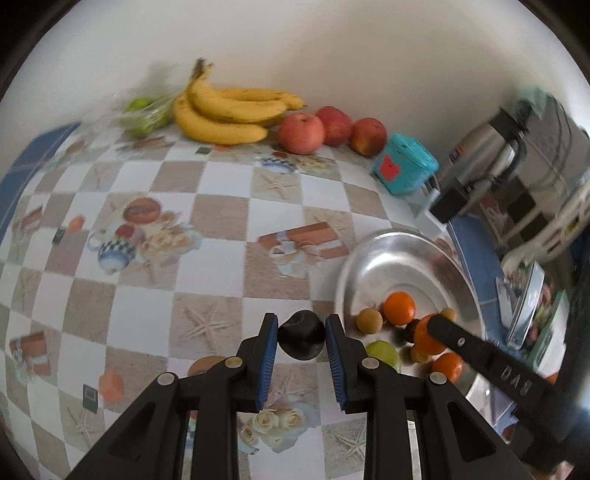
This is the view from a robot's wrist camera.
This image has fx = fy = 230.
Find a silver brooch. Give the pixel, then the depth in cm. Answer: This photo doesn't show any silver brooch.
Would you say the shiny metal bowl lies more than 50cm from where the camera is? Yes or no? Answer: no
